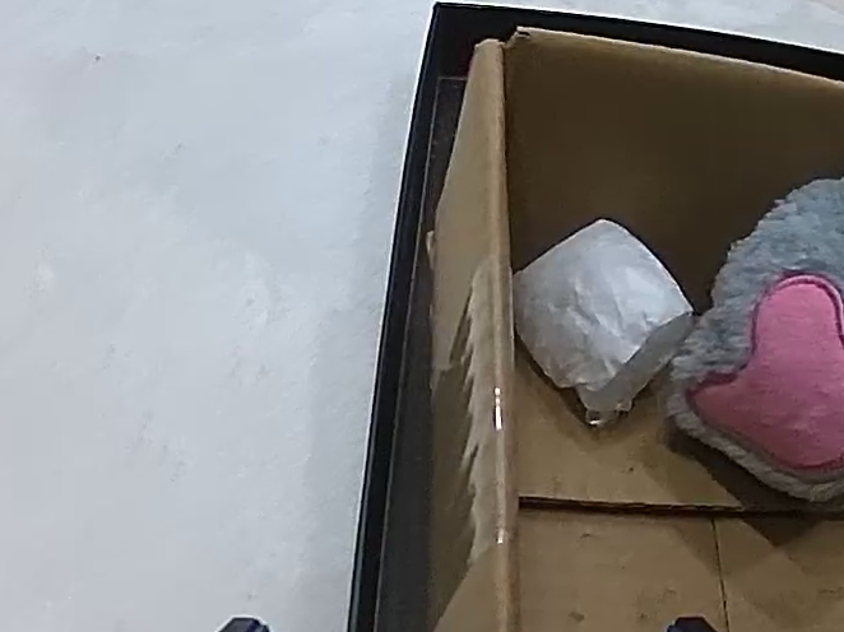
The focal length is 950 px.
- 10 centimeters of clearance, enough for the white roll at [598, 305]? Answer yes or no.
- Yes.
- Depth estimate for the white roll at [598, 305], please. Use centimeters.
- 24.3 centimeters.
